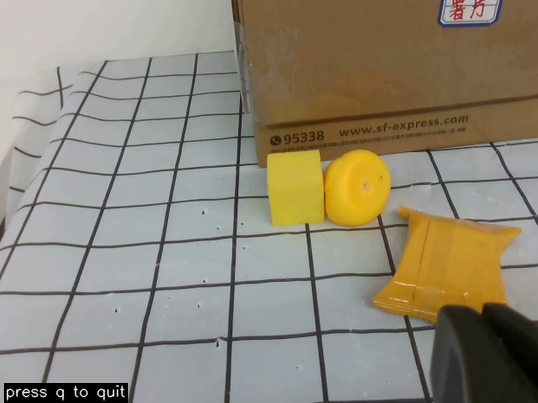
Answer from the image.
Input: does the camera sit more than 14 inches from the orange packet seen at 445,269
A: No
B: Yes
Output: A
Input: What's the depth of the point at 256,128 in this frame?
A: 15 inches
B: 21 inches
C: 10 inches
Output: A
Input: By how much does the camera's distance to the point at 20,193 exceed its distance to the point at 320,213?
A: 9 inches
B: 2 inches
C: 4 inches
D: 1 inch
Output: C
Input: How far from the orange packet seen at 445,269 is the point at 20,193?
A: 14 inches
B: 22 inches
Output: A
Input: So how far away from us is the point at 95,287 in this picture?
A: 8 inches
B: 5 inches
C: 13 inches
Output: C
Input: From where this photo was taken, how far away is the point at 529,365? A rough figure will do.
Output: 3 inches
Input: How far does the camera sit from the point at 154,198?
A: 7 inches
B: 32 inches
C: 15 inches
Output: C
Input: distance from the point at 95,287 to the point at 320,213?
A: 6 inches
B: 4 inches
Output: A
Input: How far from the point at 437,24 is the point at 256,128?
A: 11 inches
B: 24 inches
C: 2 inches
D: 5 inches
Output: D
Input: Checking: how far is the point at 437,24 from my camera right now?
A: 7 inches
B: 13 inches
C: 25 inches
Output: B
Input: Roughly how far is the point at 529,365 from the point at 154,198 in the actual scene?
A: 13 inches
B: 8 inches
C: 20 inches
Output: A
